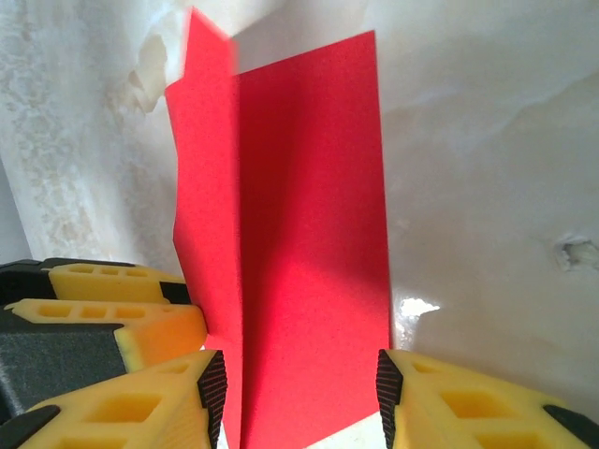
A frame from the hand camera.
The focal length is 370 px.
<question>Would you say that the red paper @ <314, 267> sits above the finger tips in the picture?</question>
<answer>Yes.</answer>
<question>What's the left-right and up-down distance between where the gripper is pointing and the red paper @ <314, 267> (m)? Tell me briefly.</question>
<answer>Move 0.004 m right and 0.013 m up.</answer>
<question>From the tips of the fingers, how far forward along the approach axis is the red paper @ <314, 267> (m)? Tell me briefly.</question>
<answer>About 0.028 m.</answer>
